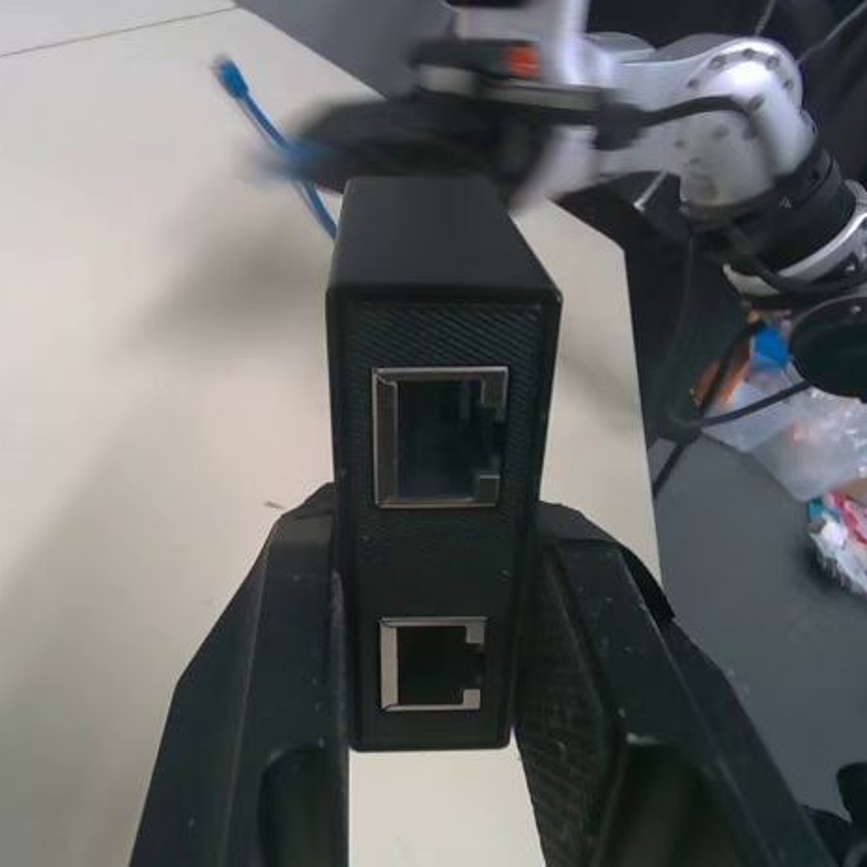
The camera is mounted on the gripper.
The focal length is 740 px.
How wide does the small black box measure? around 0.8 in
What's the overall length of the small black box? around 2.9 in
Need depth of the small black box from the camera. around 2.6 in
